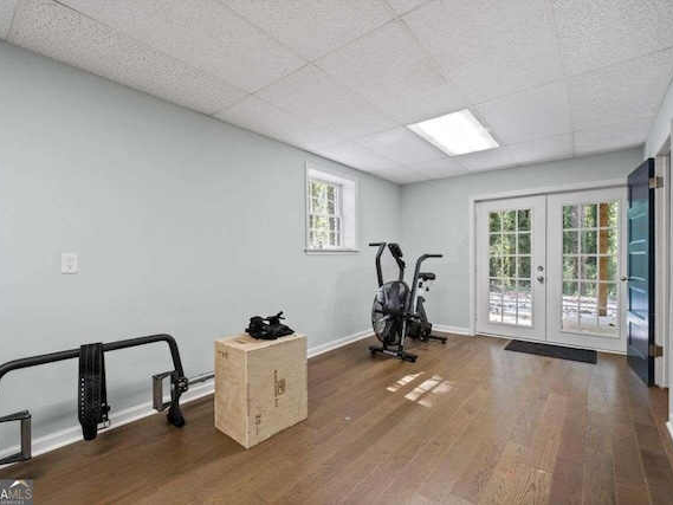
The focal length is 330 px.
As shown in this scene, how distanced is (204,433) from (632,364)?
4069 millimetres

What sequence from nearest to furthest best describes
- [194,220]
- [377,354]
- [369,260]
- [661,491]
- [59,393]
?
[661,491]
[59,393]
[194,220]
[377,354]
[369,260]

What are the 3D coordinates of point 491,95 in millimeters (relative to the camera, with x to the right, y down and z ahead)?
(1189, -1208, 2546)

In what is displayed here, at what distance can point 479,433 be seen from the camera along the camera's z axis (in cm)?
219

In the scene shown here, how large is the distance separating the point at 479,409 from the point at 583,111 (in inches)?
103

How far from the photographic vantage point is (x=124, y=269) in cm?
237

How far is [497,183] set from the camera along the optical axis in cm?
467

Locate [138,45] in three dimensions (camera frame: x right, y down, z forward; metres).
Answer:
(-1.16, -1.21, 1.94)

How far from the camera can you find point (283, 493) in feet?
5.42

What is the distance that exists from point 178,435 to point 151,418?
1.24 ft

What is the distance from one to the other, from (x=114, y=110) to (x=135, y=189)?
1.81ft

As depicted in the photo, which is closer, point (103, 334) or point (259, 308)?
point (103, 334)

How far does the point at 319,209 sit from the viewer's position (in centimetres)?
437

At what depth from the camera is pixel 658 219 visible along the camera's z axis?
289 cm

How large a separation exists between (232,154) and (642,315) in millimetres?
4059

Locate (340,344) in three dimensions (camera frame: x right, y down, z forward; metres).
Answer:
(0.04, 1.19, 4.26)

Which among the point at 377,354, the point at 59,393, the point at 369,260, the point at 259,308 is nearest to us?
the point at 59,393

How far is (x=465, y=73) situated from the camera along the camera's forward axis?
2244 millimetres

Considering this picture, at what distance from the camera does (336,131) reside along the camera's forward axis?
3276 millimetres

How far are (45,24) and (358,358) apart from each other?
3643 mm

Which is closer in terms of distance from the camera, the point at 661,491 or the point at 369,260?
the point at 661,491

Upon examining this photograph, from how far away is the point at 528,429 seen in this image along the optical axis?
2.23 m

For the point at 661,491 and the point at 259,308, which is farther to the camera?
the point at 259,308
